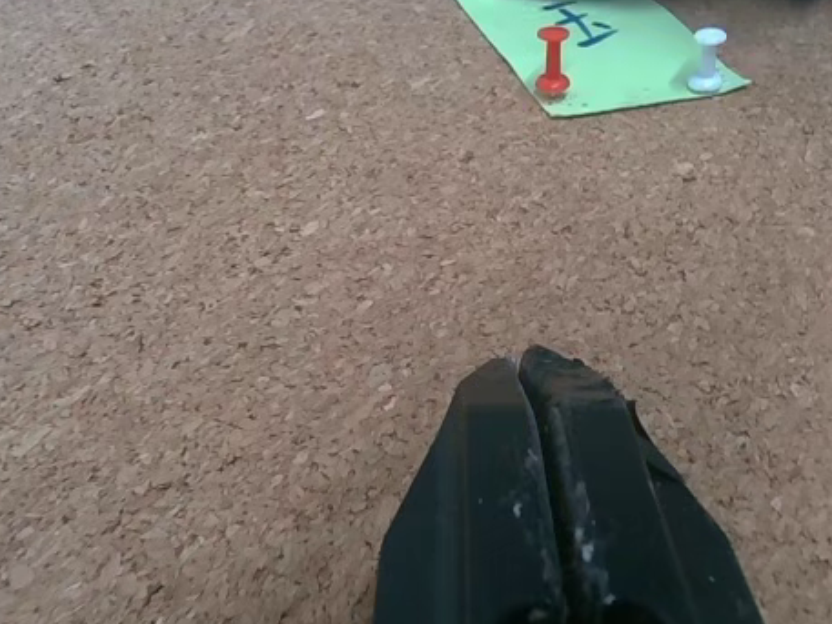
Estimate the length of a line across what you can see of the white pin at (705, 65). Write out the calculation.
Actual size ≈ 1.4 cm
Edges: (703, 93), (709, 28)
Size in the image = sqrt((709 - 703)^2 + (93 - 28)^2) = 65 px
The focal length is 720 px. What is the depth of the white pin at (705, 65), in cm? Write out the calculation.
Distance = focal length * actual size / size in the image = 720 * 1.4 / 65 = 15.5 cm
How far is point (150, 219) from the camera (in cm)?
12.7
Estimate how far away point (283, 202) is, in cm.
13.2
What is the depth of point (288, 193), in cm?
13.4
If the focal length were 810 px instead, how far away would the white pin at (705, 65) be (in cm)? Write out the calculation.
Distance = focal length * actual size / size in the image = 810 * 1.4 / 65 = 17.4 cm
